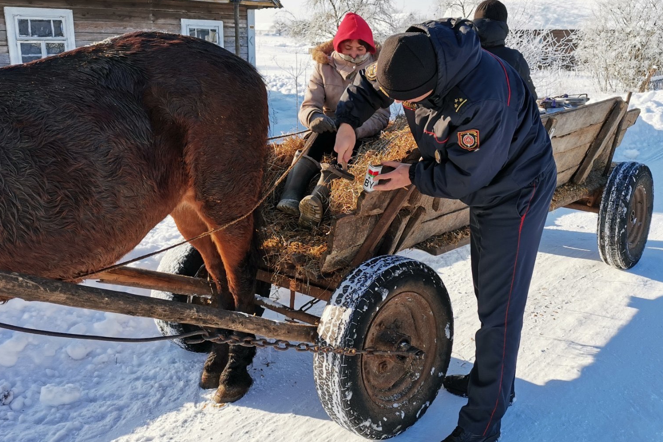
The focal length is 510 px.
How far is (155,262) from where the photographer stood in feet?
14.7

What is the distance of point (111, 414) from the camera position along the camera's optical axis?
285cm

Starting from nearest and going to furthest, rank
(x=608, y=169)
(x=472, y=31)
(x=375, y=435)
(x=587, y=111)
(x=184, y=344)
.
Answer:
(x=472, y=31) → (x=375, y=435) → (x=184, y=344) → (x=587, y=111) → (x=608, y=169)

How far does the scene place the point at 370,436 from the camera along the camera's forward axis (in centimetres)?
257

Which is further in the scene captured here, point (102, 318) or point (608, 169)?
point (608, 169)

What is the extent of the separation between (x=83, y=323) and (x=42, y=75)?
1984mm

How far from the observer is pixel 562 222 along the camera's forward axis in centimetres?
599

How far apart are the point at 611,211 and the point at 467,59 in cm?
290

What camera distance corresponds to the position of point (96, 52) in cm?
248

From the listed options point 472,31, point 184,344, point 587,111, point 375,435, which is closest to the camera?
point 472,31

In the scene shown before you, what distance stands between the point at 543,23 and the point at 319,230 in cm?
2691

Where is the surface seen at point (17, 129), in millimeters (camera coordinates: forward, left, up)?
(2082, 1290, 375)

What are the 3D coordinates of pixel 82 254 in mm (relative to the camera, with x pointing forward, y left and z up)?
(2249, 1106, -149)

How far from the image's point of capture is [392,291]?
8.19ft

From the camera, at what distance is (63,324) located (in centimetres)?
358

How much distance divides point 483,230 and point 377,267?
0.55 m

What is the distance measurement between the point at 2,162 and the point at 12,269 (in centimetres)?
43

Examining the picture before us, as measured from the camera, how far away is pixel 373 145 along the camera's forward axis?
10.4ft

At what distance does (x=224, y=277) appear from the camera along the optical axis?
3241mm

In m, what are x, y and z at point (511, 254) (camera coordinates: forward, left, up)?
(2.46, -0.86, -0.16)

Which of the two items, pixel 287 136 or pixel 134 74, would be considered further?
pixel 287 136

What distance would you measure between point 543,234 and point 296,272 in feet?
12.8
